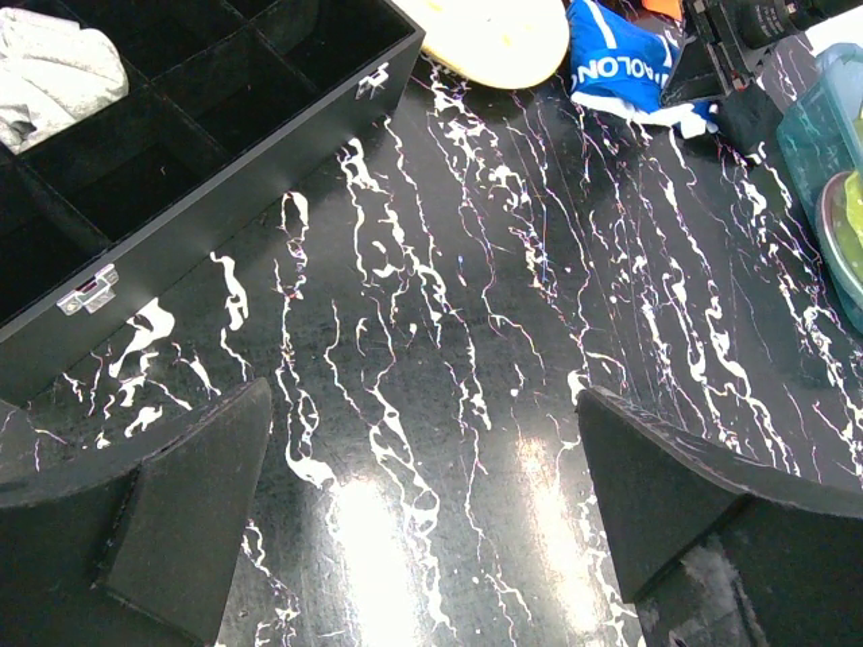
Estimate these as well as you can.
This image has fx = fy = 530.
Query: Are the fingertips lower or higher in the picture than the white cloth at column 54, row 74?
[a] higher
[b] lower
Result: b
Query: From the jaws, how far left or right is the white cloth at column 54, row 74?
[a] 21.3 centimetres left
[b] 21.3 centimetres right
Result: a
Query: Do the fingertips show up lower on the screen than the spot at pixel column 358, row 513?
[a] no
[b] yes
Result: a
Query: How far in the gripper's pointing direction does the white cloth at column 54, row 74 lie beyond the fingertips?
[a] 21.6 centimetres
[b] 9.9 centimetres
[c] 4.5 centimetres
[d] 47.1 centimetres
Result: a
